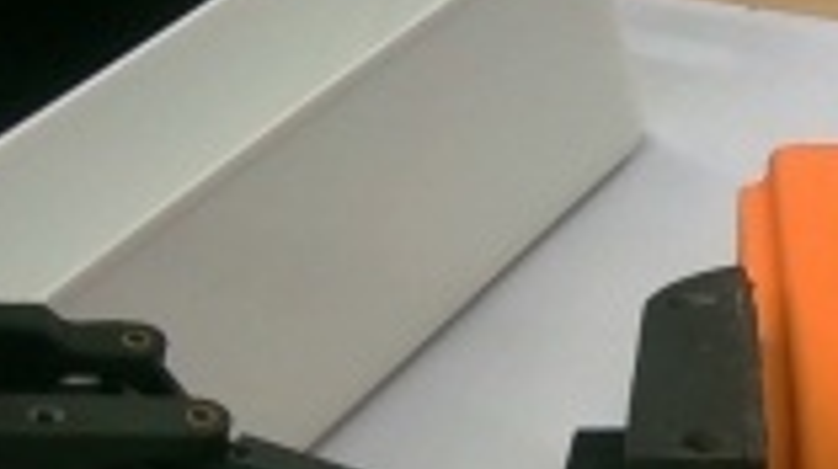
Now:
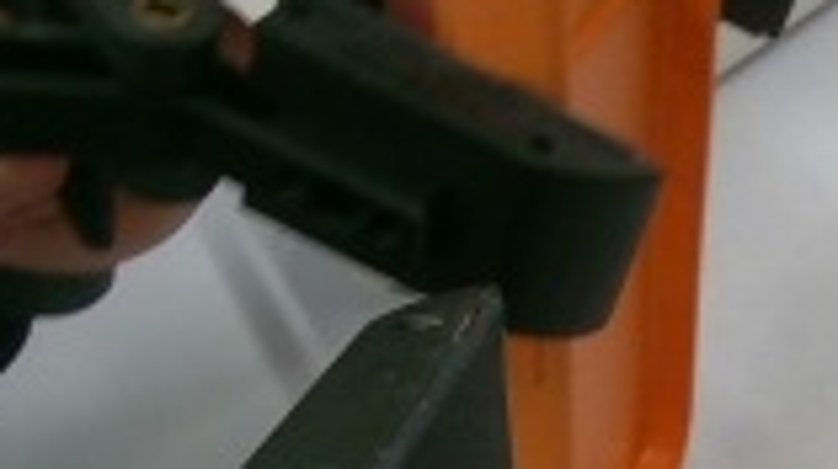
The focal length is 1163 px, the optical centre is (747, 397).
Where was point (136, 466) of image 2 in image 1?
out of view
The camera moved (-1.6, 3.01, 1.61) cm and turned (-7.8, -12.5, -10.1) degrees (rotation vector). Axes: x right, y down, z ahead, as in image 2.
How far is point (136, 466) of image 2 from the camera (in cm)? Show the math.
Same point in image 1: out of view, so can't triangulate
Depth ≈ 33.8 cm
